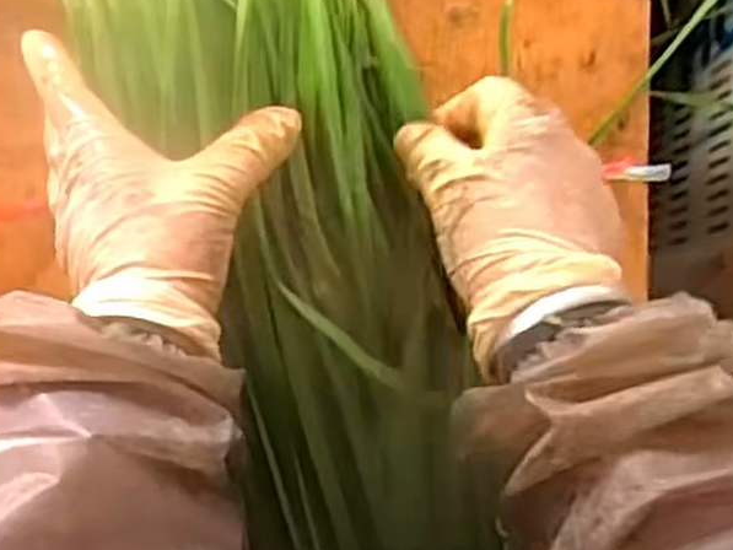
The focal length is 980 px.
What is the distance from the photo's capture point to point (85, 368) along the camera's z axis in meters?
0.317

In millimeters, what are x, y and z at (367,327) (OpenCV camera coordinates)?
(0, 24, 442)

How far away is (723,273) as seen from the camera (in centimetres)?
67.4

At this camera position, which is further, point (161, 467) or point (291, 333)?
point (291, 333)

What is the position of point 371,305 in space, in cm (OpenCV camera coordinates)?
(0.2, 1.4, 44.4)

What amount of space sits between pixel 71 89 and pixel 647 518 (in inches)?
11.09

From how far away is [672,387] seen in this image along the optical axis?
0.335 meters

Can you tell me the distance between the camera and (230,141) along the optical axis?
395mm

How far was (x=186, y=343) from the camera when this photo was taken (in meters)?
0.351

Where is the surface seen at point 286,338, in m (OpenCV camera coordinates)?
(-0.035, 0.028, 0.421)

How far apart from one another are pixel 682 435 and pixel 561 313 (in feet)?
0.200

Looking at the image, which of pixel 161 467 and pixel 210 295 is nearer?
pixel 161 467

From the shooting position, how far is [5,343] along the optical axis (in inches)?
12.42

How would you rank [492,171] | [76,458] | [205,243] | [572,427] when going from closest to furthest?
[76,458] → [572,427] → [205,243] → [492,171]

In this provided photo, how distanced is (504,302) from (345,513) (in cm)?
13.0

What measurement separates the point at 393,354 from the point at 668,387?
0.141 metres

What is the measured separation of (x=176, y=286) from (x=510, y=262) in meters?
0.128

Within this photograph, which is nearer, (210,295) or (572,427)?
(572,427)

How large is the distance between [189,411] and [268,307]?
0.097m

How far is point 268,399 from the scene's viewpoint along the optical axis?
42.2 centimetres

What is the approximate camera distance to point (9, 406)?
0.320 meters

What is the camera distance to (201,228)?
368 mm

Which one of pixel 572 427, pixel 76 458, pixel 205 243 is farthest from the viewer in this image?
pixel 205 243
